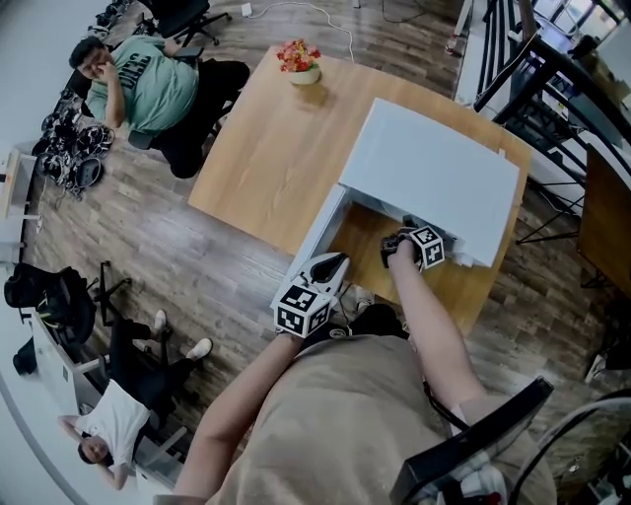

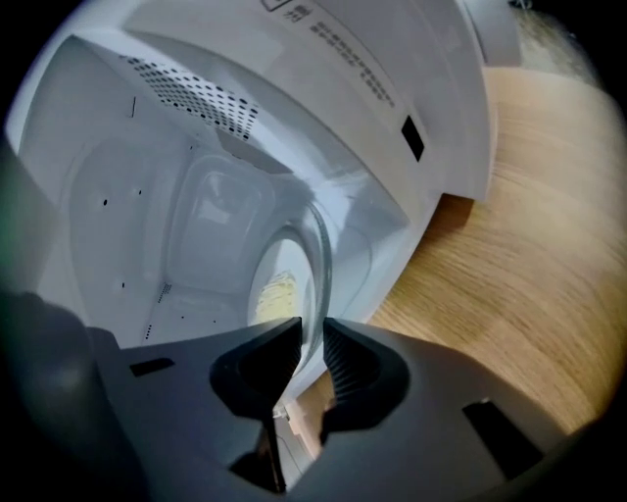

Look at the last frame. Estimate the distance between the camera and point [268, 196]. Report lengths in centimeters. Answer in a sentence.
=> It's 25.7 cm away.
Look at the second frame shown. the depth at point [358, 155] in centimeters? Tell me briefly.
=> Roughly 4.6 cm from the viewpoint.
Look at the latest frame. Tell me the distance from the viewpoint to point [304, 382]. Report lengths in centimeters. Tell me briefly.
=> 12.5 cm, roughly.
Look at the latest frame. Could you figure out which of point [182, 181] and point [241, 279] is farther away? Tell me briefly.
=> Looks like point [241, 279].
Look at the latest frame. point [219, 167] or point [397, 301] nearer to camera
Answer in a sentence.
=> Point [397, 301] is nearer the lens.
